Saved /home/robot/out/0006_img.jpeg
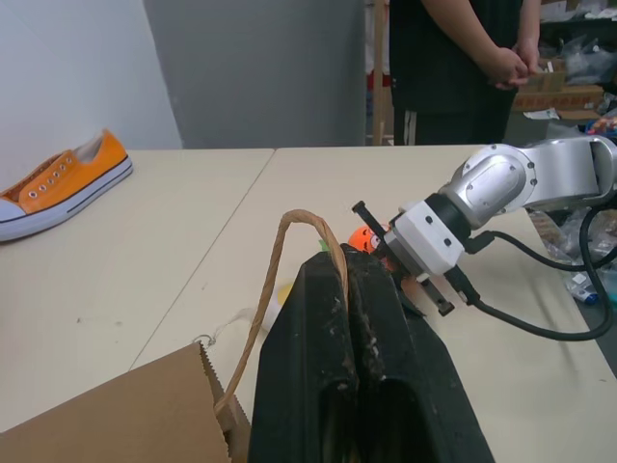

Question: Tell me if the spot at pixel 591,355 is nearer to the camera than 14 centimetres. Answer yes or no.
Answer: no

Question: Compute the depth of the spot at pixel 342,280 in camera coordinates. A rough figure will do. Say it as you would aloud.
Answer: seven centimetres

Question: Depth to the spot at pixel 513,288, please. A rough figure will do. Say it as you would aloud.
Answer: thirty-six centimetres

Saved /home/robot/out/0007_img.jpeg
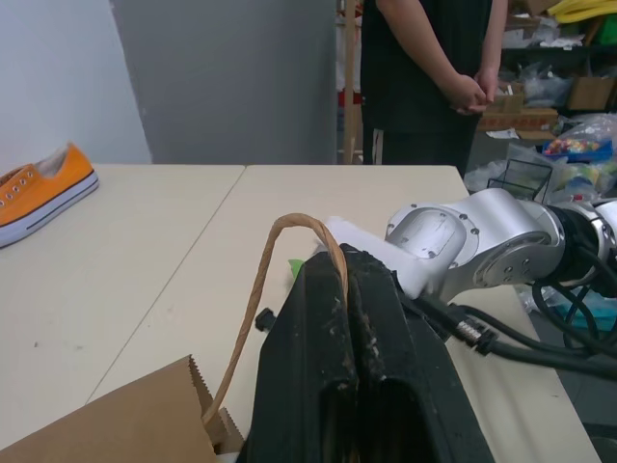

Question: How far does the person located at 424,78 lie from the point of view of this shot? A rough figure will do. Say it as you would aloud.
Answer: eighty-eight centimetres

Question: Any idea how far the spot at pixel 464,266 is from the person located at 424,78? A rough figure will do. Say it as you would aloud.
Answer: seventy-eight centimetres

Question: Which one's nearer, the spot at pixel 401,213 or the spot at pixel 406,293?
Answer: the spot at pixel 406,293

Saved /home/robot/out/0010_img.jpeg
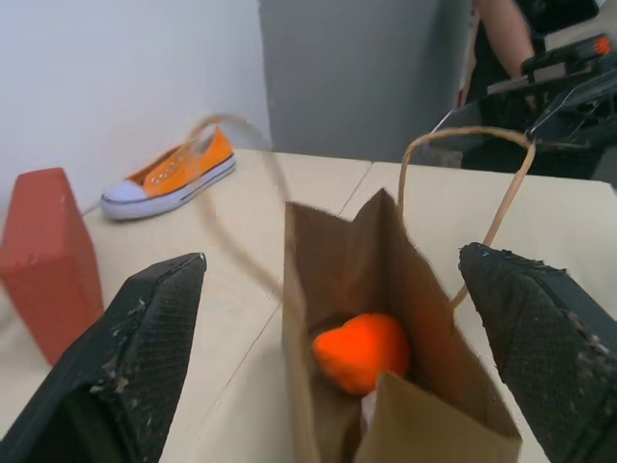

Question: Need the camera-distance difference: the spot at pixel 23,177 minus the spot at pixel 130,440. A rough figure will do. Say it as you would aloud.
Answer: thirty-nine centimetres

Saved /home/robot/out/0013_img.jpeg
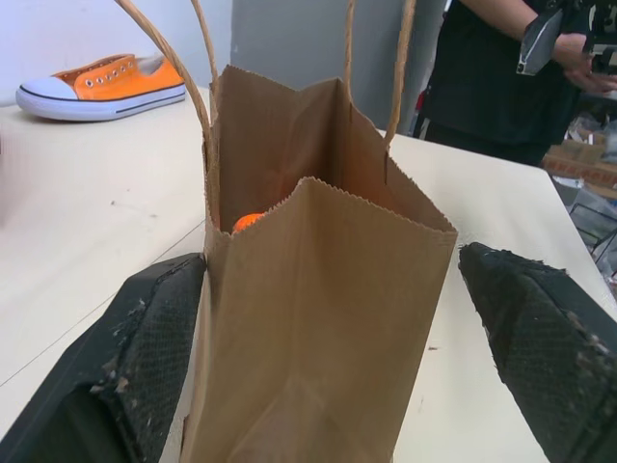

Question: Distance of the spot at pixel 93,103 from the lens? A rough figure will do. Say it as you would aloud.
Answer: fifty-one centimetres

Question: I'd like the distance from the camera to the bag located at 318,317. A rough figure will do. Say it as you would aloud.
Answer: thirteen centimetres

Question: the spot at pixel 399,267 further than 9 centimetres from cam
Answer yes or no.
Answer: yes

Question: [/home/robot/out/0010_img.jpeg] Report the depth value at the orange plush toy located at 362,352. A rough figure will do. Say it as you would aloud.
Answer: twenty-six centimetres

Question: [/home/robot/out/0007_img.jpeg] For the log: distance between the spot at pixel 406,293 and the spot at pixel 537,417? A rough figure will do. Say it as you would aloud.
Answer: eighteen centimetres

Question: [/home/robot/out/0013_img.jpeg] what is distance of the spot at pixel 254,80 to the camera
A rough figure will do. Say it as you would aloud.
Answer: twenty centimetres

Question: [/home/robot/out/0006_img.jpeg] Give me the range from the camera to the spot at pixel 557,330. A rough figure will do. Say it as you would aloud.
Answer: thirty-two centimetres

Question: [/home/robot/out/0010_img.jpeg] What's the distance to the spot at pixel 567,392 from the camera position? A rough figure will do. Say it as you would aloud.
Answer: six centimetres

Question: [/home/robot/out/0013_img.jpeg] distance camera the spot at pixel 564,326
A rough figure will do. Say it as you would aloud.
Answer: six centimetres

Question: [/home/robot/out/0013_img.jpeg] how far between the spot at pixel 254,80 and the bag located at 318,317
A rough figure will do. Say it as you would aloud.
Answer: fourteen centimetres

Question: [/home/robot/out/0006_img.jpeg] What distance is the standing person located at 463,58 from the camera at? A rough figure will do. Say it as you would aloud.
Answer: eighty-five centimetres

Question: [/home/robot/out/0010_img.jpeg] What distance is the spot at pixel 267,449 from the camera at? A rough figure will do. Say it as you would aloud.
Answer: twenty-eight centimetres

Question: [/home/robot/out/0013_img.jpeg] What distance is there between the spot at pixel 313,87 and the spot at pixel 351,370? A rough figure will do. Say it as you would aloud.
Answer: fifteen centimetres

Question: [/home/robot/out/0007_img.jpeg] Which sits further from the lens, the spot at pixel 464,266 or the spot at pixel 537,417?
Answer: the spot at pixel 537,417

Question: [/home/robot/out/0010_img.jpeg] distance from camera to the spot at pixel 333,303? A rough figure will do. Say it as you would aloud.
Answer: thirty-one centimetres

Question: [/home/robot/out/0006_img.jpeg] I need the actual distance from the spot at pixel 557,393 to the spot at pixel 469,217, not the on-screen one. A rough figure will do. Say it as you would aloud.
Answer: fourteen centimetres

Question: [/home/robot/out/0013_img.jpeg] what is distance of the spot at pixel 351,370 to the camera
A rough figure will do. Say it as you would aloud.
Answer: thirteen centimetres

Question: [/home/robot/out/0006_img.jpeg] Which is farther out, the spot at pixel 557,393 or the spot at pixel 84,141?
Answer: the spot at pixel 84,141

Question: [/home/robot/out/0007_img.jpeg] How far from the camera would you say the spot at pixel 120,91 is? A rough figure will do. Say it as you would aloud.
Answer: eighty-nine centimetres

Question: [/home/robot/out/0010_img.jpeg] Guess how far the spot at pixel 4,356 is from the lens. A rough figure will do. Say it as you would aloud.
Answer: thirty-seven centimetres

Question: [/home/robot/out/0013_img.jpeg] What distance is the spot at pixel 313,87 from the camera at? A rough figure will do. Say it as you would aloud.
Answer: twenty-one centimetres

